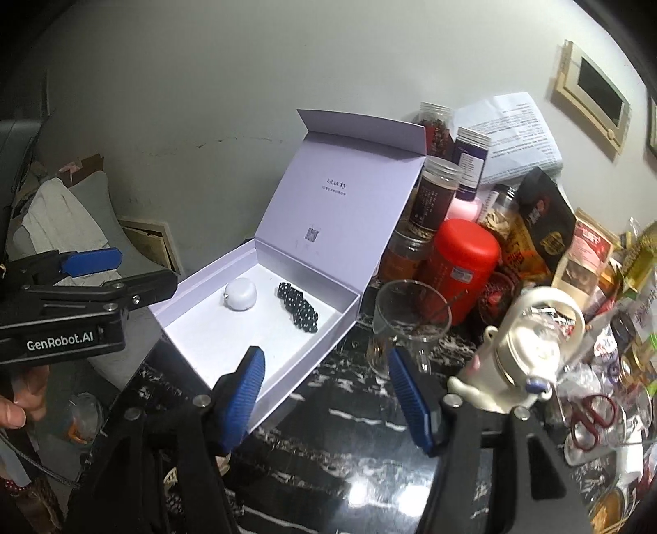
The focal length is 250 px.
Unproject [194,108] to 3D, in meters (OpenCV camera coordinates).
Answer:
(-0.346, -0.462, 0.476)

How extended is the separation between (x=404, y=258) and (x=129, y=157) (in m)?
0.976

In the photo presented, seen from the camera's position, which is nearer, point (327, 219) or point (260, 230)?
point (327, 219)

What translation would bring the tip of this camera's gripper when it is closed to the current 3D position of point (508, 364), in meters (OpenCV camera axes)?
(0.170, 0.039, 0.055)

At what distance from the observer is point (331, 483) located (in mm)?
213

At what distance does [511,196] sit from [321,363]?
389mm

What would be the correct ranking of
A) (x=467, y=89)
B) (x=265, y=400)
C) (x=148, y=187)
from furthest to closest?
1. (x=148, y=187)
2. (x=467, y=89)
3. (x=265, y=400)

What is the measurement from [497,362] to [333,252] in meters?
0.263

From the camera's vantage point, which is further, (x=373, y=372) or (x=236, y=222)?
(x=236, y=222)

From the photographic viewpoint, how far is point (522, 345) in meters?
0.177

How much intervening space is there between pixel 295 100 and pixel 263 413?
0.561m

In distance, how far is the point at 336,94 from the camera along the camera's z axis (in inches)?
15.69

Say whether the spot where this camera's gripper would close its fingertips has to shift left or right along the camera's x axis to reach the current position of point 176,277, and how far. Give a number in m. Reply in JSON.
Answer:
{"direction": "left", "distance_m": 0.097}

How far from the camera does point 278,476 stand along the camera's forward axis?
8.49 inches

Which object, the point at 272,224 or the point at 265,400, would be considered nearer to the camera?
the point at 265,400

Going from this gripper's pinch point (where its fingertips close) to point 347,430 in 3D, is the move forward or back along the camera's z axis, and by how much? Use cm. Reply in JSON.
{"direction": "forward", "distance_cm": 13.3}

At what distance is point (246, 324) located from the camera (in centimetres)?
36.7

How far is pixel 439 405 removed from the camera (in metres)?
0.073

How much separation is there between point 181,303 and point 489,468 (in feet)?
1.666

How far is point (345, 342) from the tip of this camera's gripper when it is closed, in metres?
0.236

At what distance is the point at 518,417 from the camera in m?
0.058

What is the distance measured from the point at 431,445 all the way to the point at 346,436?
0.233 m

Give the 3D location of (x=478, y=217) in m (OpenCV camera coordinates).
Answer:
(0.246, -0.108, 0.347)

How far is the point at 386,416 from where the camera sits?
277mm

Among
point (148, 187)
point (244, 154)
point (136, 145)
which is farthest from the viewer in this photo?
point (148, 187)

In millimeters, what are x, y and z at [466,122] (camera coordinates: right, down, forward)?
(252, -292, 334)

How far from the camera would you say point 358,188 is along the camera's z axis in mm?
358
